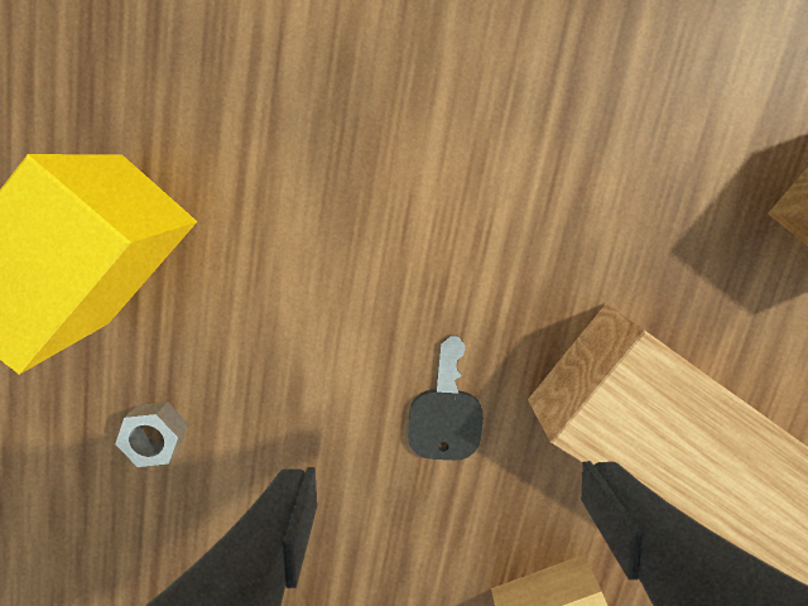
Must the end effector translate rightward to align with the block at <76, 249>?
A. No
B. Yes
A
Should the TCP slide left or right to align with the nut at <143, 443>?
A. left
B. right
A
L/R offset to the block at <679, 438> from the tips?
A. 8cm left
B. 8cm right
B
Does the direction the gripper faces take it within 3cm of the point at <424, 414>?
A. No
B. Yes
B
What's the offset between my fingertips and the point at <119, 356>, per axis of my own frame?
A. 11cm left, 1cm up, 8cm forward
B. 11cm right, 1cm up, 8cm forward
A
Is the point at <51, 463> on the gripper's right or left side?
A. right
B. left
B
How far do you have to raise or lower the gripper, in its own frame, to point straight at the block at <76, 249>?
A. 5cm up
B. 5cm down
A
